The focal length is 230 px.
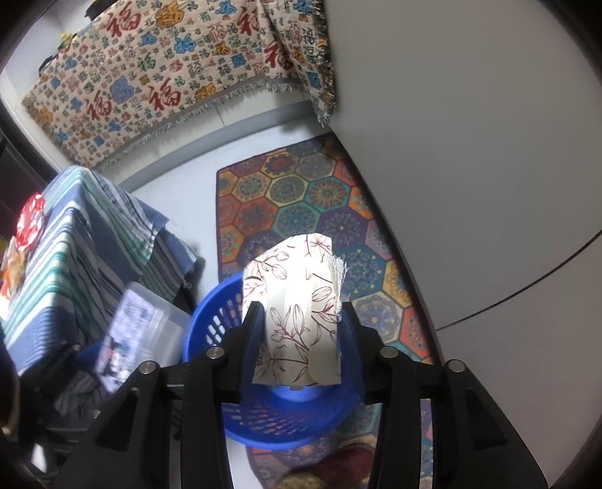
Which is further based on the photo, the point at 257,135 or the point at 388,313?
the point at 257,135

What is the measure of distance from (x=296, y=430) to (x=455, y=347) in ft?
0.93

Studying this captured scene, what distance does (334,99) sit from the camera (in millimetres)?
486

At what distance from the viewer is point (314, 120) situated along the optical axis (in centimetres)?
84.2

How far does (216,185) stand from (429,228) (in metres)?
0.71

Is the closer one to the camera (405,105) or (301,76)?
(405,105)

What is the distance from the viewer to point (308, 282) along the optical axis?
123mm

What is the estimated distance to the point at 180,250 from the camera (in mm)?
511

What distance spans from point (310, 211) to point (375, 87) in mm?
404

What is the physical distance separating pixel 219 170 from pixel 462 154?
32.07 inches

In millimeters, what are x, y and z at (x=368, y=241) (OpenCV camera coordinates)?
(188, -23, 580)

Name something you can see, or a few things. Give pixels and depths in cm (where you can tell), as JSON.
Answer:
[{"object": "floral tissue pack", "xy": [297, 312], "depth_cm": 11.5}, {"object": "striped blue cloth", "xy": [75, 248]}, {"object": "red wrapper", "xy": [30, 222]}, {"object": "cloth-covered counter", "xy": [169, 75], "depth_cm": 51.6}, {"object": "patterned hexagon rug", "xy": [301, 211], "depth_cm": 66.0}, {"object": "plastic box", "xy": [132, 331]}]

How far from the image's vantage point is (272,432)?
24.2cm

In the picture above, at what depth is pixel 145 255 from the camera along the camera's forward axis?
1.152 feet

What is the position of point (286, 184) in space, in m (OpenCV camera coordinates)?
(-0.029, -0.209, 0.714)

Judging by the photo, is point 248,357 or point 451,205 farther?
point 451,205

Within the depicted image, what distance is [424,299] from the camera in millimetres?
402

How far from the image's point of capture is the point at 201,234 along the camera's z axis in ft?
2.29
